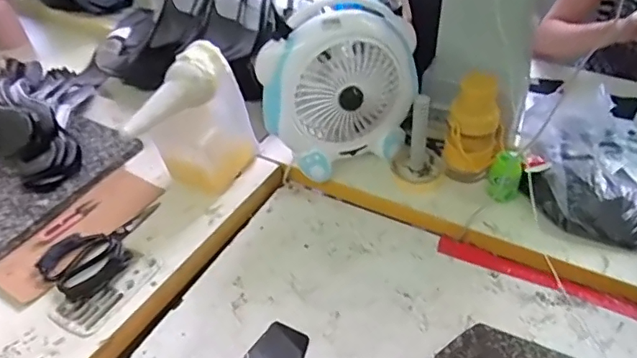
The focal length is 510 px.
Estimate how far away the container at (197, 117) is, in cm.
81.2
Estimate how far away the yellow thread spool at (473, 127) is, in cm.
82.4
